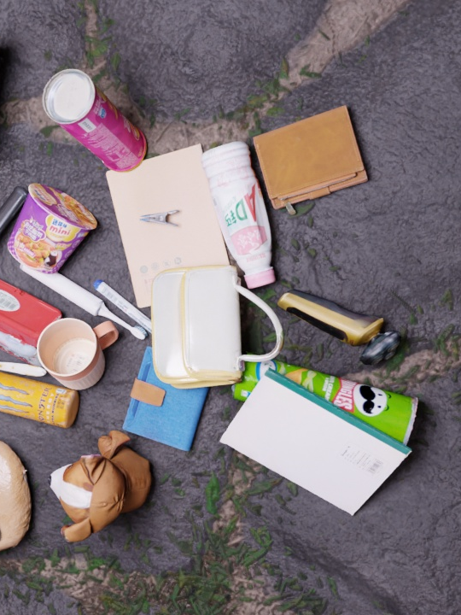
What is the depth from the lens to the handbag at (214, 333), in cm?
105.4
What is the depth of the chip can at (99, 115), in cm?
104.4
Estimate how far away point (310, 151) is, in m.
1.041
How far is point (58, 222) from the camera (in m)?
1.087
